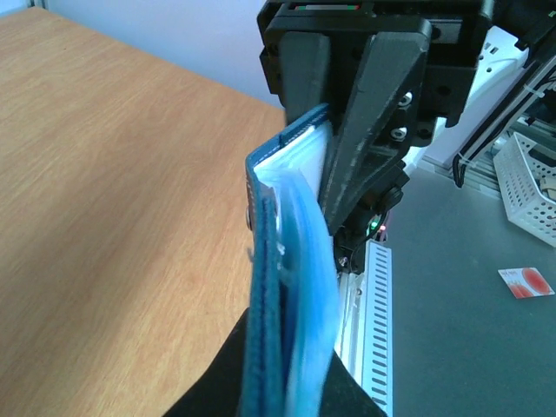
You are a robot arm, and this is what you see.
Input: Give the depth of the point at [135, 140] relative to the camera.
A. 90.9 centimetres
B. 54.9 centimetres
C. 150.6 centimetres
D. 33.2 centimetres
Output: B.
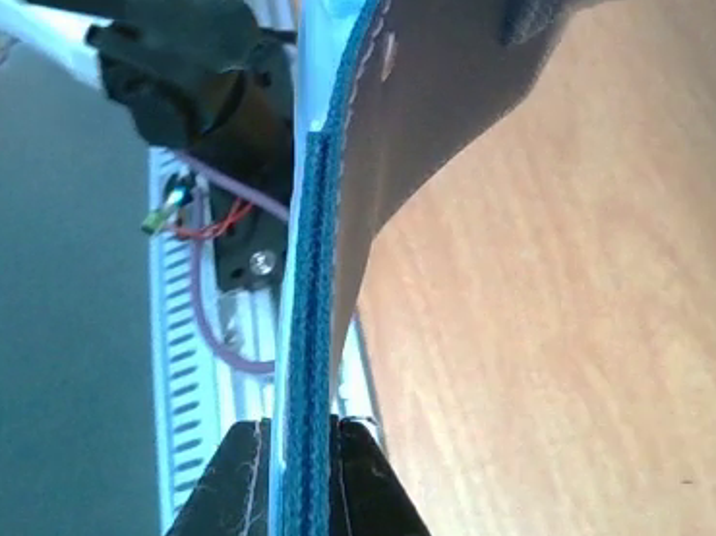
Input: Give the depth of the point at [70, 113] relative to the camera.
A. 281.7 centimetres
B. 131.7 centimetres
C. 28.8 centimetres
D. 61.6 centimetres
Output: D.
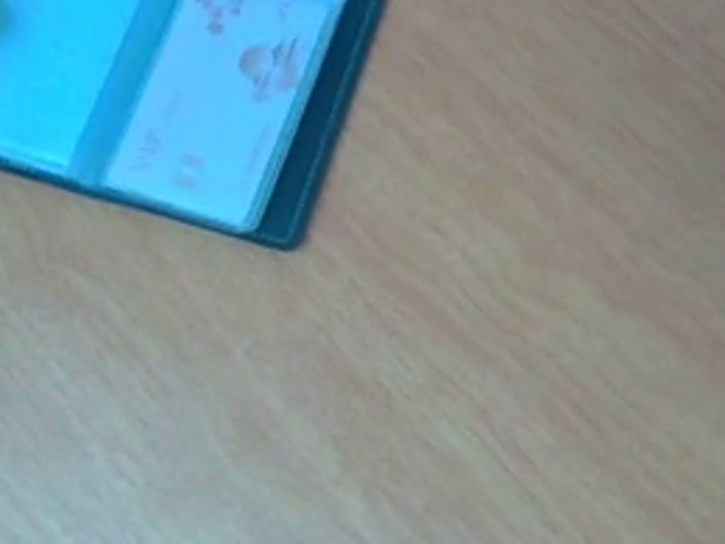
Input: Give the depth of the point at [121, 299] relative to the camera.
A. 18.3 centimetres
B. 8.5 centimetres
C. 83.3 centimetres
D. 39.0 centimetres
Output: D.
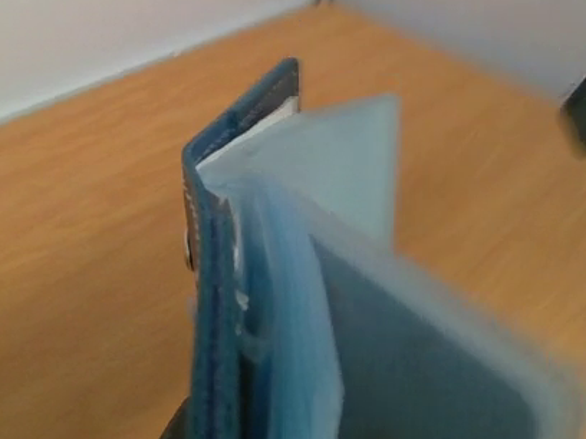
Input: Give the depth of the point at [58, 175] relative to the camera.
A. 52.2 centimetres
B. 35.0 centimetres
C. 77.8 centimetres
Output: A.
